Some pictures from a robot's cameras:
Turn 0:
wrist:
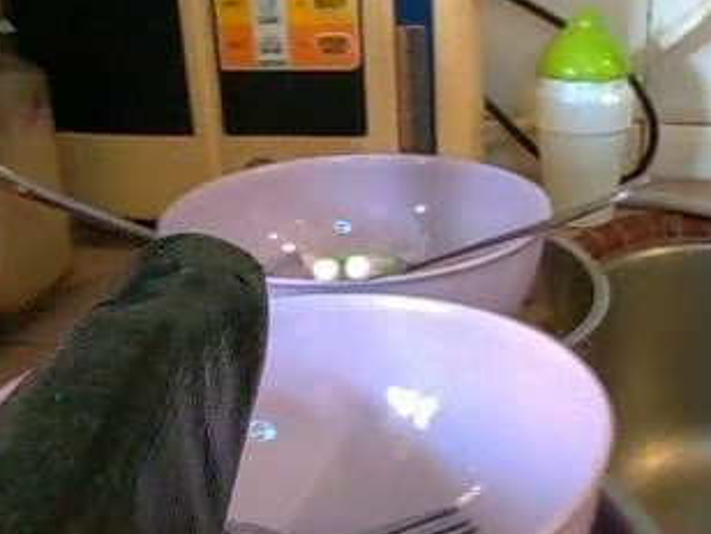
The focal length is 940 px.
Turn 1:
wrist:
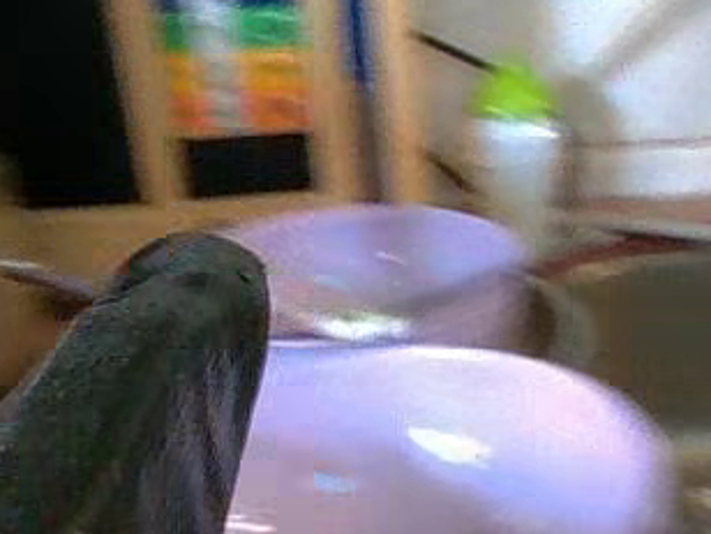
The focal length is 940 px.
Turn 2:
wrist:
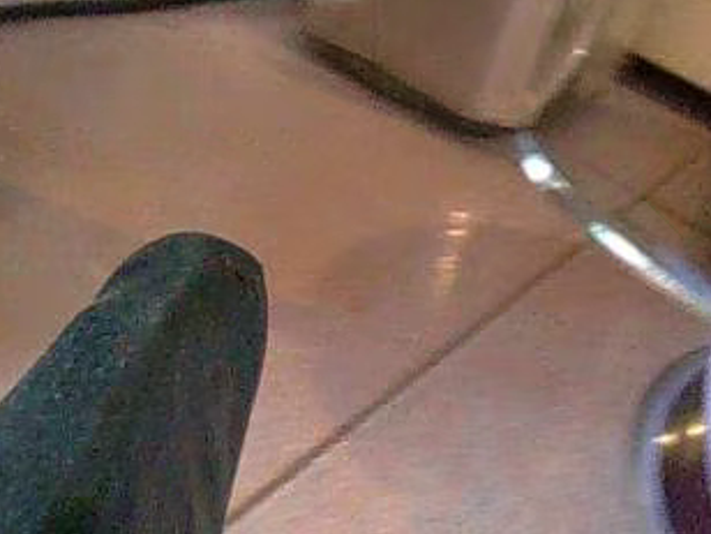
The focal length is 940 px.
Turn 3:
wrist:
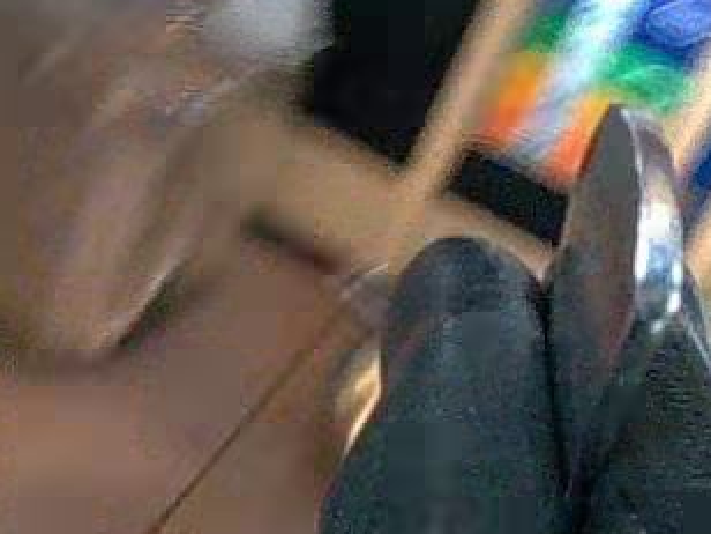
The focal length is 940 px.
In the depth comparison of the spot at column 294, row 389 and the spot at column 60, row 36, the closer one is the spot at column 60, row 36.
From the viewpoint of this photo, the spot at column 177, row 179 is 28 cm away.
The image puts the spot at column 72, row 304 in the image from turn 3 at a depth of 29 cm.
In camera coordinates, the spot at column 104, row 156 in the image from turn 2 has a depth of 28 cm.
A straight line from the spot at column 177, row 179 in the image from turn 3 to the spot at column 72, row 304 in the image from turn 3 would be 5 cm long.
